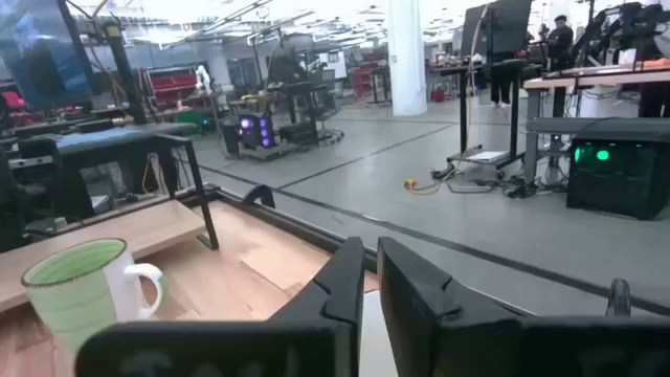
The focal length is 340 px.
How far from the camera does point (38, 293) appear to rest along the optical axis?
298 millimetres

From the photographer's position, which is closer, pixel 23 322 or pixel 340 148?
pixel 23 322

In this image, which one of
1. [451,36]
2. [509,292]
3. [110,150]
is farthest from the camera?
[451,36]

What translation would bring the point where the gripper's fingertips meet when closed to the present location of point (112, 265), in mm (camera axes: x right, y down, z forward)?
(-226, 54, 216)

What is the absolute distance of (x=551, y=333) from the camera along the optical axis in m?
0.035

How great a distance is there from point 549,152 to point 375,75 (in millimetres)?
3774

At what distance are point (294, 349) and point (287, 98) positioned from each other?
531.3cm

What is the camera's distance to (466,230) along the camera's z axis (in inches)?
90.26

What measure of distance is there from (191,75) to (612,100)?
16.758 ft

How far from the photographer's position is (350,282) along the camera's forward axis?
7.4cm

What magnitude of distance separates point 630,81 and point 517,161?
1254 millimetres

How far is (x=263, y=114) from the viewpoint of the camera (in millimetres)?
4870

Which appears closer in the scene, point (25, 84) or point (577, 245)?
point (25, 84)

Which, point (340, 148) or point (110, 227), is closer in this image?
point (110, 227)

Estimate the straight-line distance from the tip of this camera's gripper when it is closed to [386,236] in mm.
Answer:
2294

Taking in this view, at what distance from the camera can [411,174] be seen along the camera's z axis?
351.4 cm

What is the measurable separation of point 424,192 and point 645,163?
1.478 metres

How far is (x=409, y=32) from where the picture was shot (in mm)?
5423

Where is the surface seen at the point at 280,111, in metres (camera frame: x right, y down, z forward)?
(-0.854, -1.204, 5.203)

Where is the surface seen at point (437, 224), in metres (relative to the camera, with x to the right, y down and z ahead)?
(0.721, 0.245, 2.426)

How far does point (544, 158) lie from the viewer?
291.4 centimetres

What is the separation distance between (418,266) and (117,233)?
1.985ft

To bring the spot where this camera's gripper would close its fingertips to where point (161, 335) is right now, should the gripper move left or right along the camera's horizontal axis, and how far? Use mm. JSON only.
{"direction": "left", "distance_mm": 29}

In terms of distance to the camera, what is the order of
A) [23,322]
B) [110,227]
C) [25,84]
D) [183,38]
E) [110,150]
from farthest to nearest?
[183,38], [25,84], [110,150], [110,227], [23,322]

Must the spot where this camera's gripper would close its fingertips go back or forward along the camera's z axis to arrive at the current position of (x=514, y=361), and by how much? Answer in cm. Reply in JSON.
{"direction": "back", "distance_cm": 6.9}

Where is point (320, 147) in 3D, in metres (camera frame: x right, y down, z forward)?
(-0.227, -0.651, 5.147)

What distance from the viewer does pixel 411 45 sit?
5.470 meters
